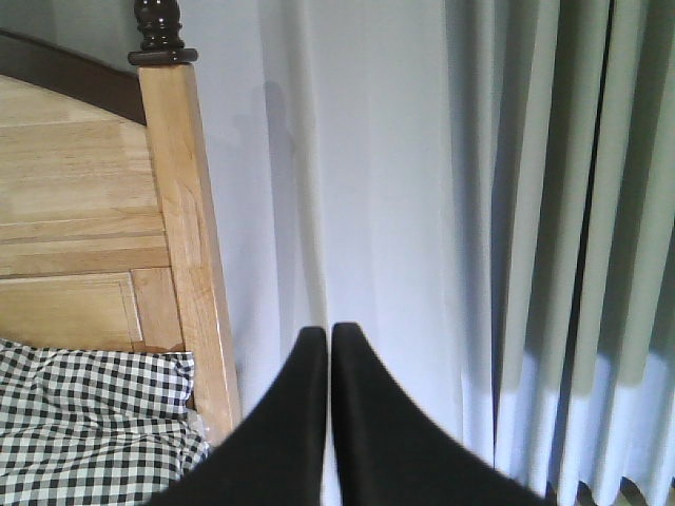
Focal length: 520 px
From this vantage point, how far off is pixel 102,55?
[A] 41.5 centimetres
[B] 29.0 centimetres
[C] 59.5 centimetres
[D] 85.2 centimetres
D
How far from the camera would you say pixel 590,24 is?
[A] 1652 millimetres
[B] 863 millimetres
B
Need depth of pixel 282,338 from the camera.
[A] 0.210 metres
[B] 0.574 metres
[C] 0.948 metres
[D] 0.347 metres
C
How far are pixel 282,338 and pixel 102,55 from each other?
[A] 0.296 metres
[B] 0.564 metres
B
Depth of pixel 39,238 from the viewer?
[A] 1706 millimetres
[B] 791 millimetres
B
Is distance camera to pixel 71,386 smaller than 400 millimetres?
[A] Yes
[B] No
B
